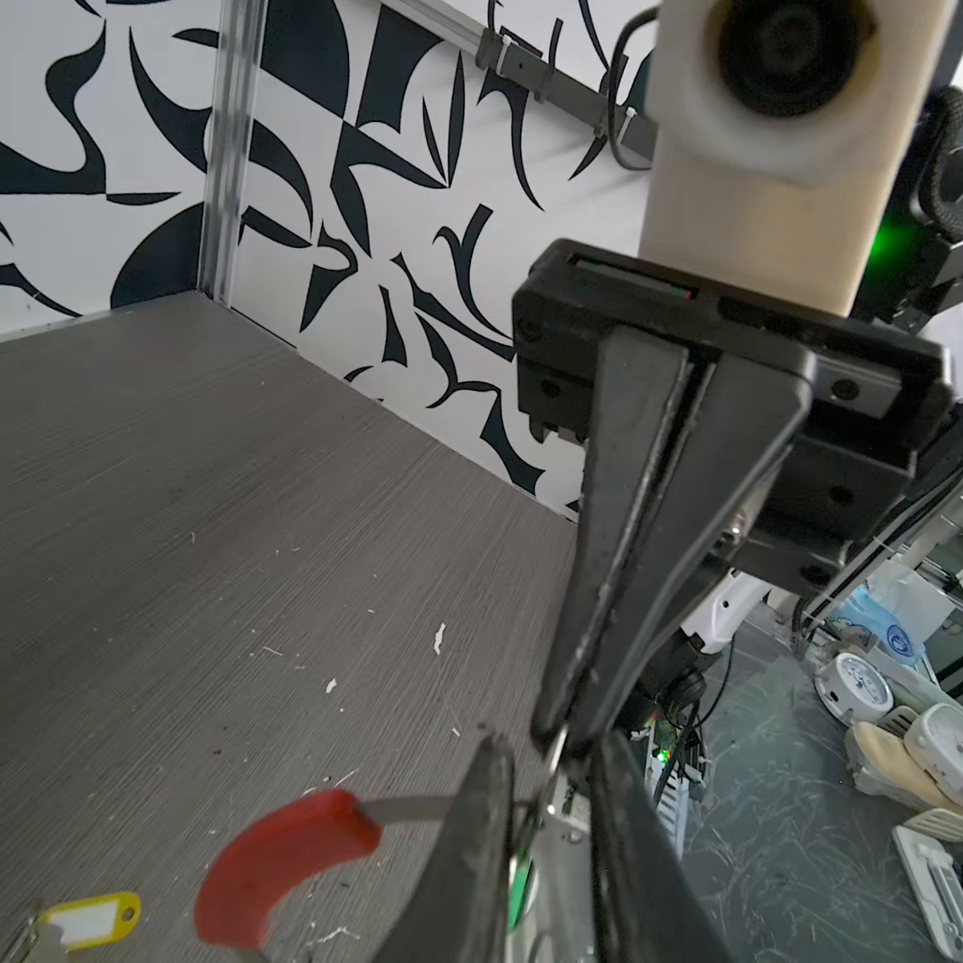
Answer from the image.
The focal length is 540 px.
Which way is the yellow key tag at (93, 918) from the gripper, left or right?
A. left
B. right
A
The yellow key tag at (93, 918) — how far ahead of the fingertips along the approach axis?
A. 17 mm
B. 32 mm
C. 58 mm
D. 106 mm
D
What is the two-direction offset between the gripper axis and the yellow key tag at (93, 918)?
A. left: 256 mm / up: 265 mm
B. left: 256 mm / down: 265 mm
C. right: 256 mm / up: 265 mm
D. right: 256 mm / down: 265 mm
B
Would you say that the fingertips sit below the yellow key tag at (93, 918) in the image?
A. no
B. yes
A
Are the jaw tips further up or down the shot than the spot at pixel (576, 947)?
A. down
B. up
B
